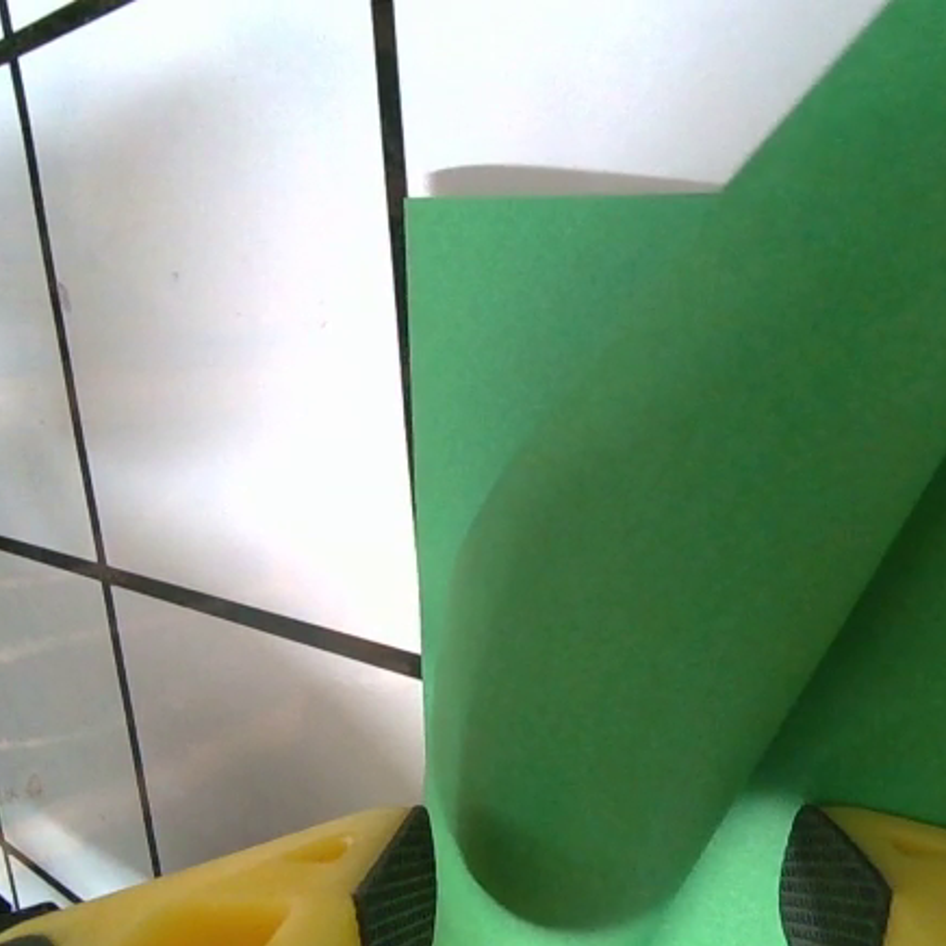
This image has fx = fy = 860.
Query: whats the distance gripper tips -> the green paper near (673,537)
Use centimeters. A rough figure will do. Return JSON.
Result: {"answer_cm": 4}
